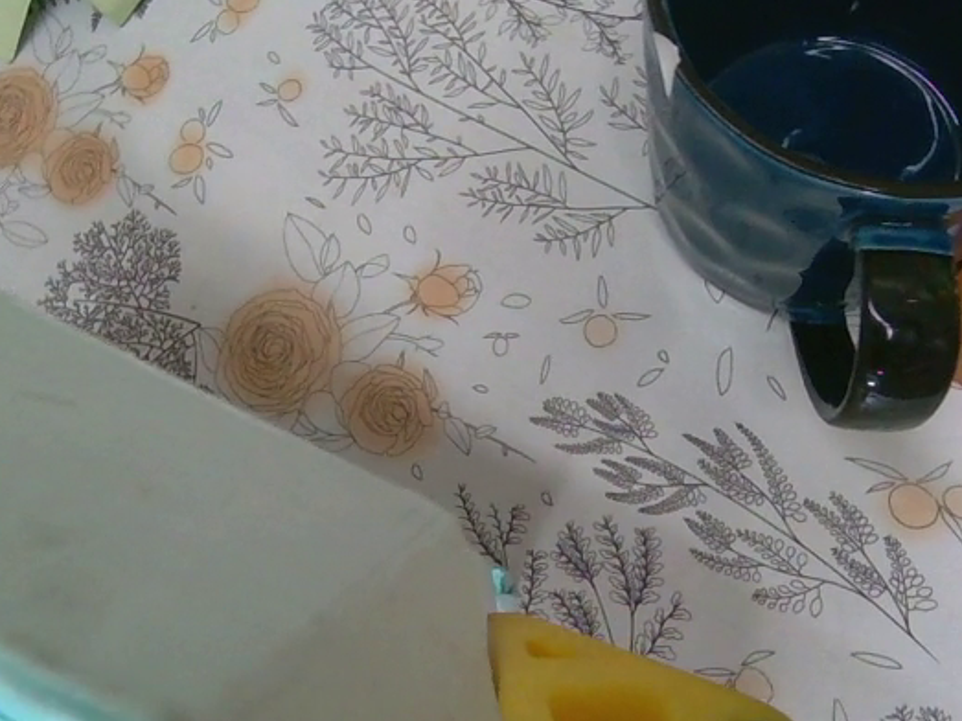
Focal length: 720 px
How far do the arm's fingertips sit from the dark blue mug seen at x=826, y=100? The separation between the fingertips and the dark blue mug seen at x=826, y=100 measures 17.7 cm.
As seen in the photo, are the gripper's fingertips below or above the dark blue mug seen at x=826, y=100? In the photo, the gripper's fingertips are below the dark blue mug seen at x=826, y=100.
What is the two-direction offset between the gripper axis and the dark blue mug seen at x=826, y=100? The sideways and vertical offset from the gripper's axis to the dark blue mug seen at x=826, y=100 is 9.8 cm right and 5.8 cm up.
